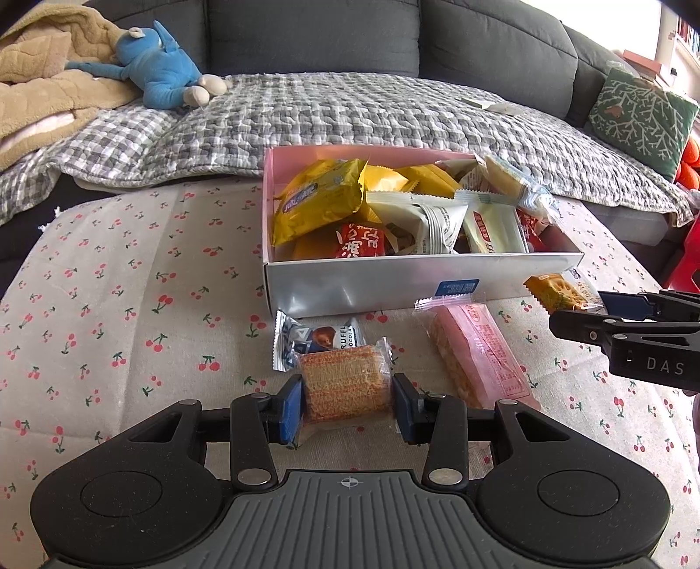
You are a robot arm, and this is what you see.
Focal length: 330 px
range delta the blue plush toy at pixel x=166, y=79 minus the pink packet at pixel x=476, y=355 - 278 millimeters
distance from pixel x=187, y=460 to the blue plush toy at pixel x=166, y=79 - 673 millimeters
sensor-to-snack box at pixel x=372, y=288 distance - 198 millimeters
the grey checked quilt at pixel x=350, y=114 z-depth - 362 millimeters
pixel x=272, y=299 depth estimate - 188 millimeters
